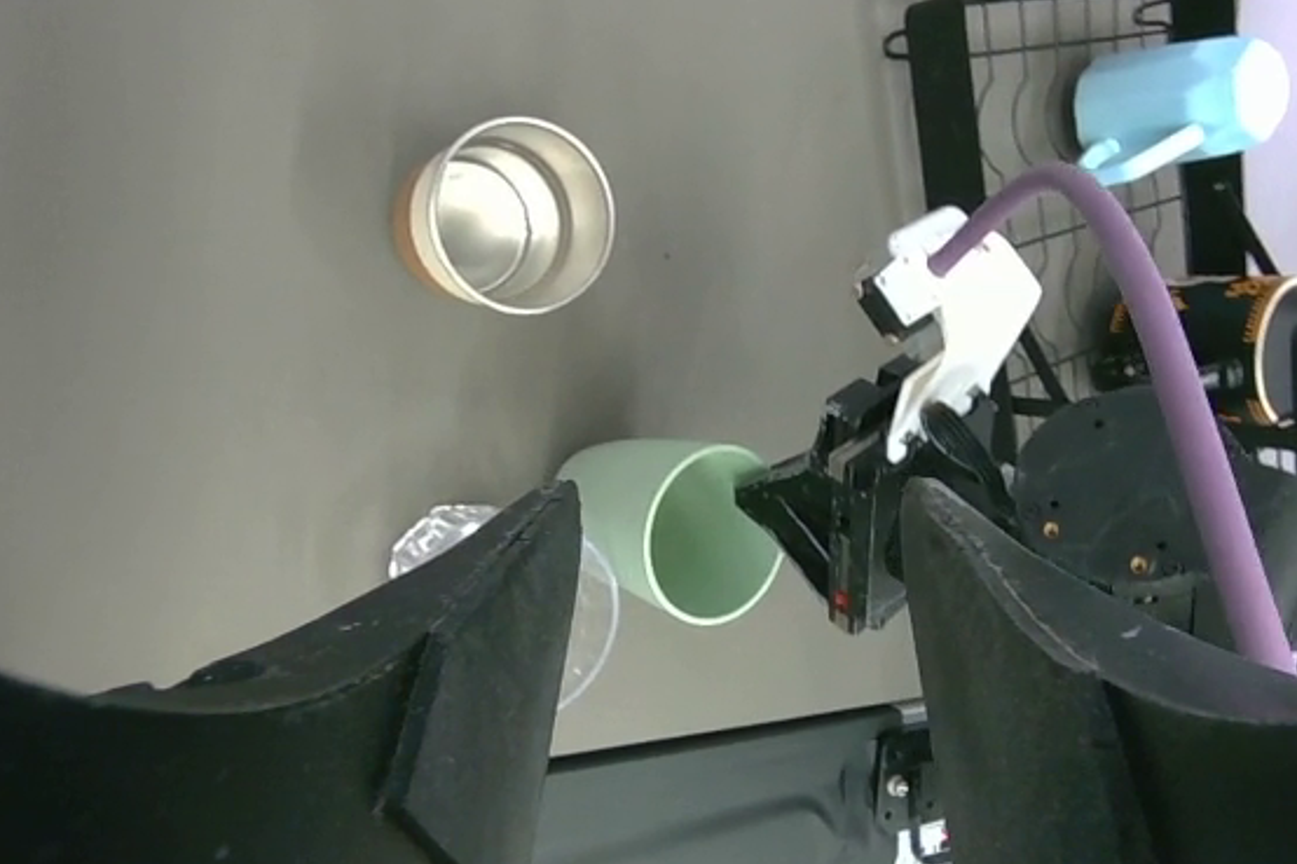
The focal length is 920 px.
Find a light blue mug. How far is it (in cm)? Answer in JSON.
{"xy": [1192, 99], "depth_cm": 57.1}
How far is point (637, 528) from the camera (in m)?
0.38
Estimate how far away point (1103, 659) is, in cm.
7.7
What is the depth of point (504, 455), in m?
0.45
